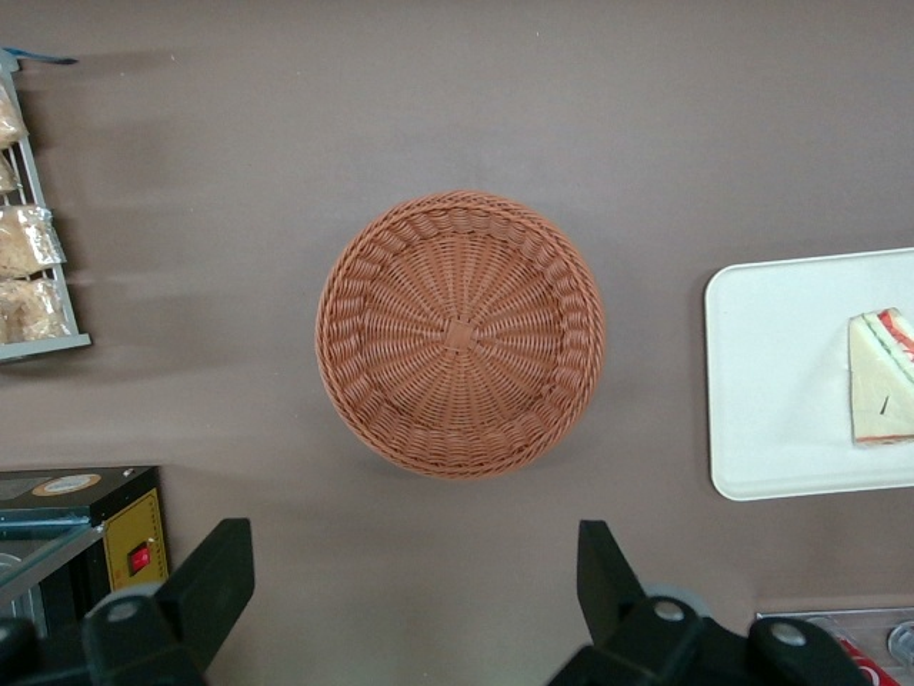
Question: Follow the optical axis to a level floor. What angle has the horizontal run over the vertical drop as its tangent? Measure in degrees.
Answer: 7 deg

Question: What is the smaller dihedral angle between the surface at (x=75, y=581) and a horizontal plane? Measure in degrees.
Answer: 29 deg

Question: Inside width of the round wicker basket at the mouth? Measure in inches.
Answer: 11 in

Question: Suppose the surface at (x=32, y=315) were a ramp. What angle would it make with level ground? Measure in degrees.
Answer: 7 deg

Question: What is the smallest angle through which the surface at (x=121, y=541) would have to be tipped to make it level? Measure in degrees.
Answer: 90 deg

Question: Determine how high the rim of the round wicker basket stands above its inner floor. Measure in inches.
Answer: 2 in

